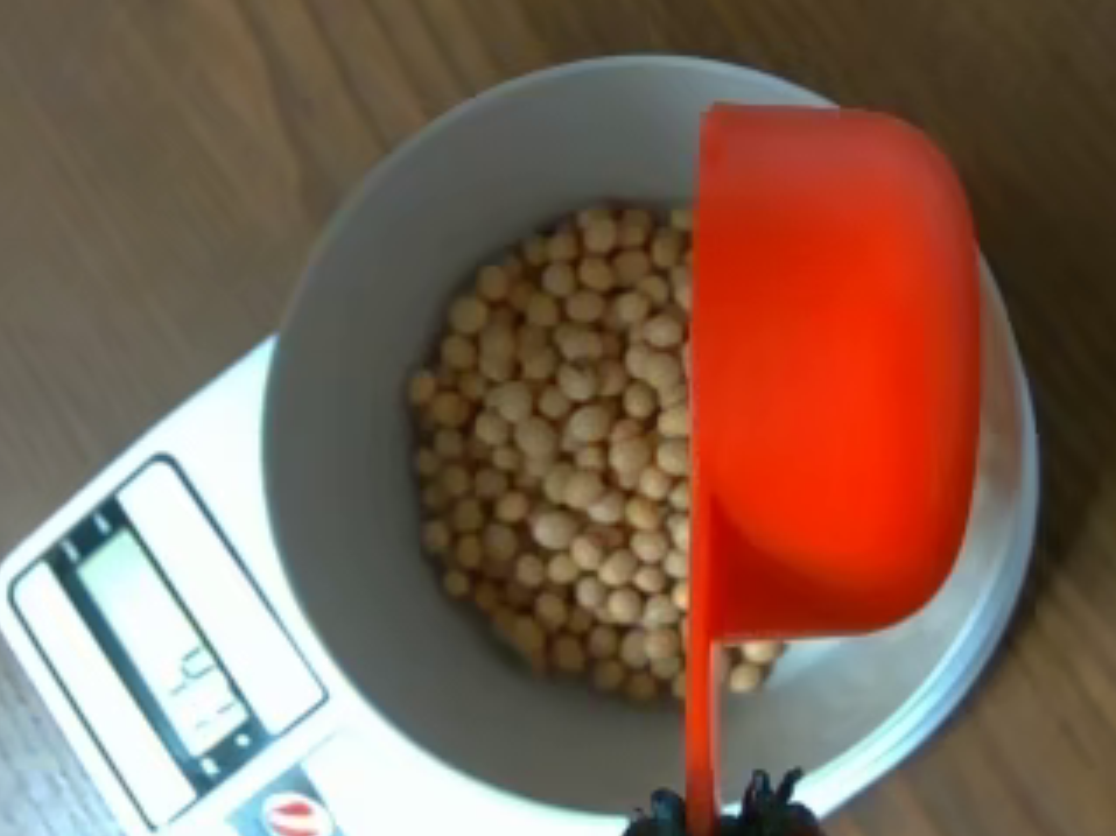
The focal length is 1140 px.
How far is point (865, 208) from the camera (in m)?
0.115
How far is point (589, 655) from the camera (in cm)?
21.5
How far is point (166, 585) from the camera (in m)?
0.251
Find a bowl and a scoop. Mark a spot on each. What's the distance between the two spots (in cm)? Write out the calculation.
Bowl: pixel (578, 138), depth ≈ 19.3 cm
Scoop: pixel (834, 257), depth ≈ 11.2 cm
Offset in the image plane ≈ 5.0 cm
Depth offset = 19.3 - 11.2 = 8.1 cm
Total distance = √(offset in the image plane² + depth offset²) = √(5.0² + 8.1²) = 9.5 cm
